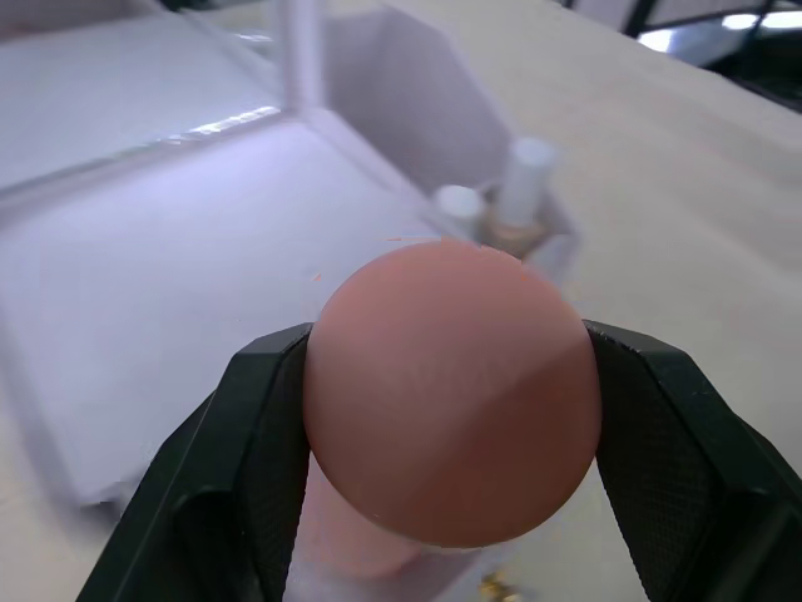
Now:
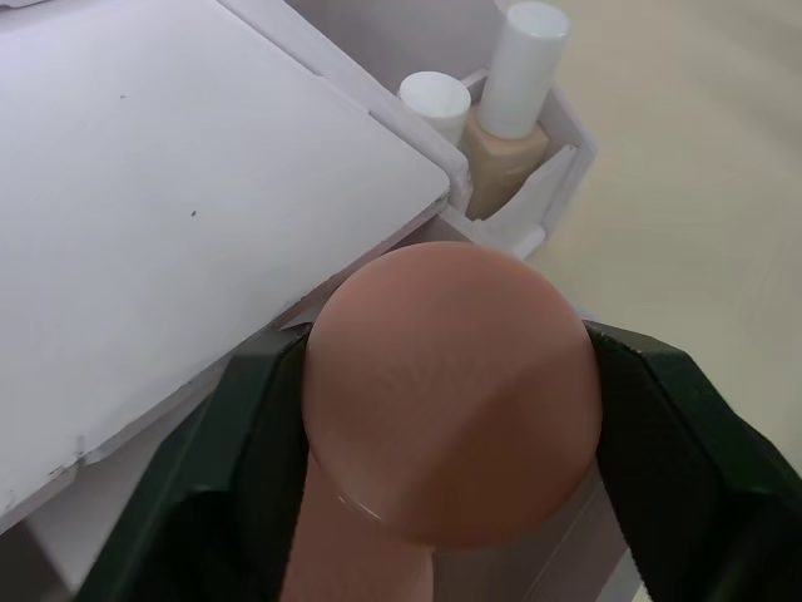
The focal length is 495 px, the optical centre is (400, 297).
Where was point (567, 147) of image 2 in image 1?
[558, 234]
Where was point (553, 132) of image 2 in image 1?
[549, 223]
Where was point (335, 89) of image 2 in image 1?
[392, 198]
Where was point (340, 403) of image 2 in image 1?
moved
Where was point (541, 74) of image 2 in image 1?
[535, 185]
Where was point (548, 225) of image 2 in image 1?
hidden
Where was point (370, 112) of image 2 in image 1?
[413, 213]
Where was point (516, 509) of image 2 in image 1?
on the gripper
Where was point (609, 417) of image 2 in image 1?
on the gripper
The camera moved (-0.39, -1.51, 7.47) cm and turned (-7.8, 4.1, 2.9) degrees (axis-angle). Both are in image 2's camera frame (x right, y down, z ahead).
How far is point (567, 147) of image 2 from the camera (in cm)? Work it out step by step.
Same point in image 1: (558, 234)
Lens distortion: small
With the camera's turn undone = (558, 234) rotated by (7.8, -4.1, -2.9) degrees = (518, 159)
Parallax in x = 518 - 567 = -49 px
Pixels from centre = 518 - 400 = 118 px
Depth = (focal length * move right - pixels from centre * move ahead) / parallax = (495 * (-0.39) - 118 * 7.47) / (-49) = (-193.05 - 881.46) / (-49) = -1074.51 / (-49) = 21.9 cm
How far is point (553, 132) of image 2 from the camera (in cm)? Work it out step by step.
Same point in image 1: (549, 223)
Lens distortion: small
With the camera's turn undone = (549, 223) rotated by (7.8, -4.1, -2.9) degrees = (509, 148)
Parallax in x = 509 - 553 = -44 px
Pixels from centre = 509 - 400 = 109 px
Depth = (focal length * move right - pixels from centre * move ahead) / parallax = (495 * (-0.39) - 109 * 7.47) / (-44) = (-193.05 - 814.23) / (-44) = -1007.28 / (-44) = 22.9 cm
